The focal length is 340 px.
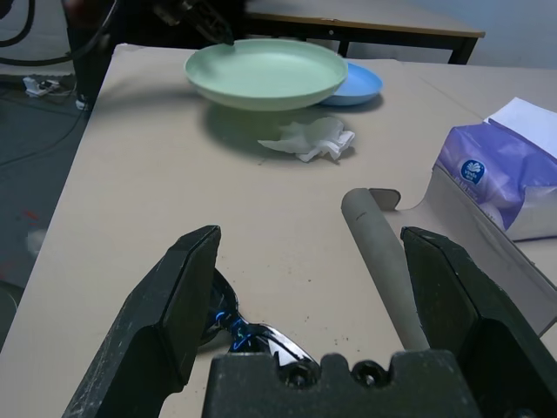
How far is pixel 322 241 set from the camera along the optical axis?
0.282 metres

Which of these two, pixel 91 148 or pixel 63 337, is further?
pixel 91 148

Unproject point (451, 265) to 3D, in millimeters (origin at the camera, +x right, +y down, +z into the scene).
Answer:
(46, 15, 90)

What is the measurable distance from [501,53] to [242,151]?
1.840 metres

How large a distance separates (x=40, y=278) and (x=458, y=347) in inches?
9.33

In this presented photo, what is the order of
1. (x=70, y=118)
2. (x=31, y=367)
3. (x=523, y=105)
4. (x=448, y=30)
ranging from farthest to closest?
1. (x=70, y=118)
2. (x=448, y=30)
3. (x=523, y=105)
4. (x=31, y=367)

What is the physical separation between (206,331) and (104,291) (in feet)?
0.245

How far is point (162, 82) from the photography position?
49.3 cm

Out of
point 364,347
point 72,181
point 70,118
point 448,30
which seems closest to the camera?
point 364,347

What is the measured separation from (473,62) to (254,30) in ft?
4.479

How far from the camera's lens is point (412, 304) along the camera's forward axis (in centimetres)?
22.0

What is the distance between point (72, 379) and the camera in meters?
0.174

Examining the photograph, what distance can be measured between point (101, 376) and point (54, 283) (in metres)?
0.185

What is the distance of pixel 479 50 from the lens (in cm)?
177.3

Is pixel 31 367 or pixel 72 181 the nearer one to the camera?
pixel 31 367

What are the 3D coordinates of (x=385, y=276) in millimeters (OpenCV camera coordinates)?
(79, 50, 247)

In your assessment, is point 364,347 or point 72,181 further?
point 72,181

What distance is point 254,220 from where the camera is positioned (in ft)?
0.952

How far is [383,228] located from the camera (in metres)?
0.269

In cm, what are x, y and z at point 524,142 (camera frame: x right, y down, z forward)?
(24.0, -6.2, 32.9)

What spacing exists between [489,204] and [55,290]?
0.356 metres

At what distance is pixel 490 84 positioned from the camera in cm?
73.9

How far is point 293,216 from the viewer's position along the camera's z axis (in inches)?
11.88
